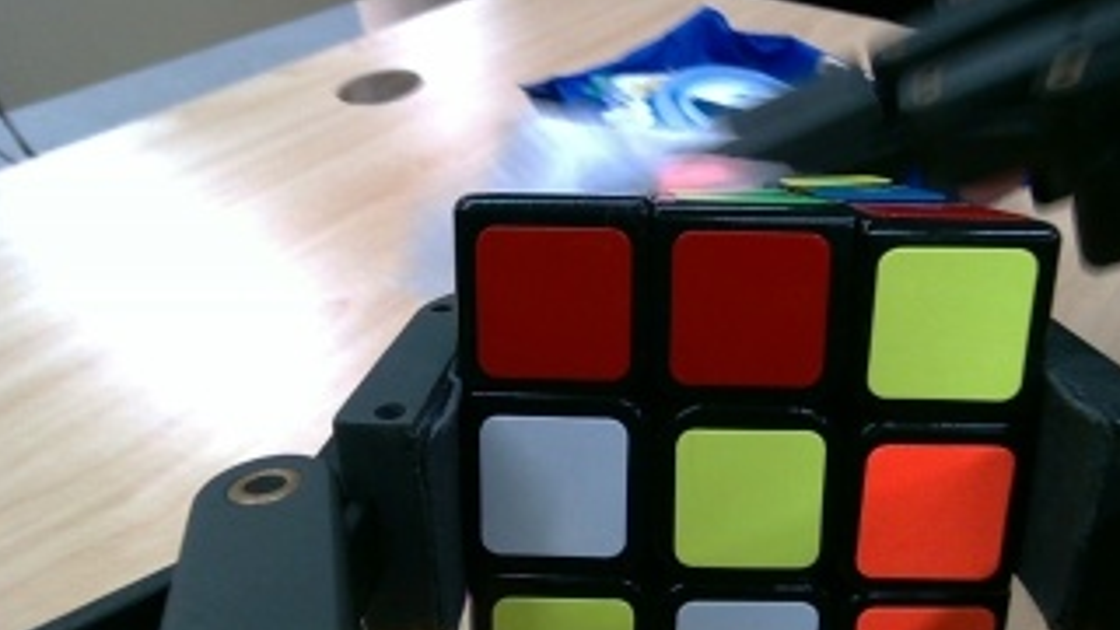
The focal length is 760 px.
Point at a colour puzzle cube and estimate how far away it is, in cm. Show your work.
Position in the image: (750, 355)
Edges: (463, 460), (1023, 460)
Apparent size = 1023 − 463 = 560 px
Real size ≈ 5.9 cm
Depth = focal length × real size / apparent size = 760 × 5.9 / 560 = 8.0 cm
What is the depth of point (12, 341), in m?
0.28
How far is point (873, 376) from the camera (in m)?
0.08
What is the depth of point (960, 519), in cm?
7.9
